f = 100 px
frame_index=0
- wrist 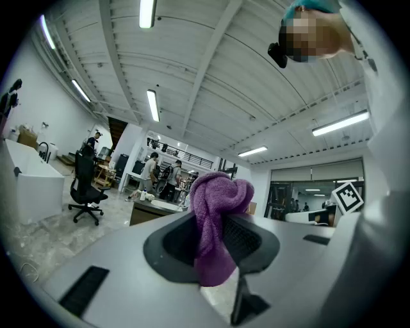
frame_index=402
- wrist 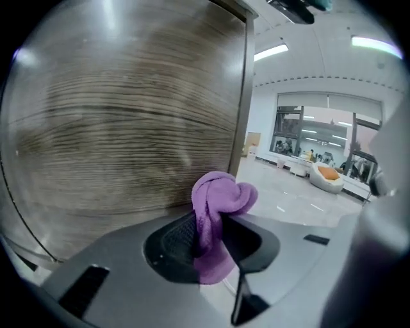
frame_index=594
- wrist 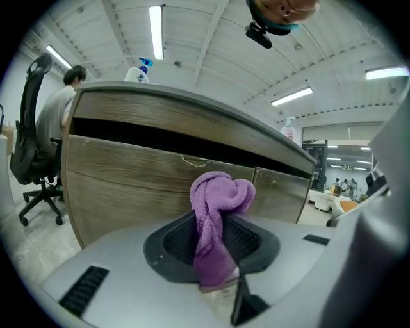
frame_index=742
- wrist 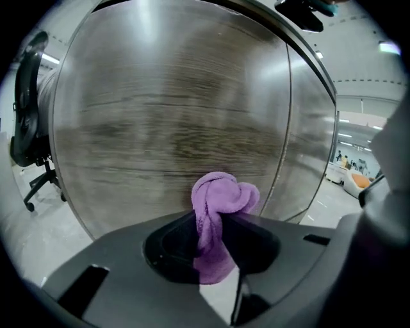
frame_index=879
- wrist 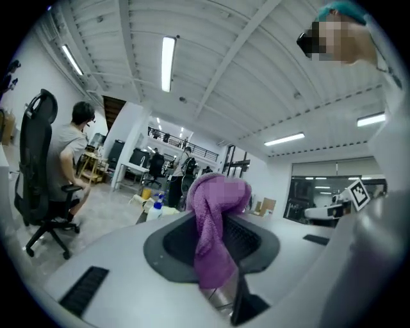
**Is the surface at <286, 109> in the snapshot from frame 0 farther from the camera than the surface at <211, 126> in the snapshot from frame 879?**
no

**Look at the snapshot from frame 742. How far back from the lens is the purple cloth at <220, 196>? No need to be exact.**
0.1 meters

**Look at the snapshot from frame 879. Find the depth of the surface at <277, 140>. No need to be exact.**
2.2 meters

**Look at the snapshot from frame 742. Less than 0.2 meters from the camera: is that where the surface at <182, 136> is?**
yes

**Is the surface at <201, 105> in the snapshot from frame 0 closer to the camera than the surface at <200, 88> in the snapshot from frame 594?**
yes

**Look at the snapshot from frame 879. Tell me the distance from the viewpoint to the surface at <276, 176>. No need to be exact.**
3.6 meters

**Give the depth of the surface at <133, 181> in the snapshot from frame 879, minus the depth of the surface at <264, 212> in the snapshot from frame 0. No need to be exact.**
-1.2 meters

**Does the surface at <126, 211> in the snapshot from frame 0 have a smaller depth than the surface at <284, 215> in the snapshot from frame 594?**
no

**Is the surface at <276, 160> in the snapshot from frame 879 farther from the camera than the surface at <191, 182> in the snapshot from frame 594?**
yes

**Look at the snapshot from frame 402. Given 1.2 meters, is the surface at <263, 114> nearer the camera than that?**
no

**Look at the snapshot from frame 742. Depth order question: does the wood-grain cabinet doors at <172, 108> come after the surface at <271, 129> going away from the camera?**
no

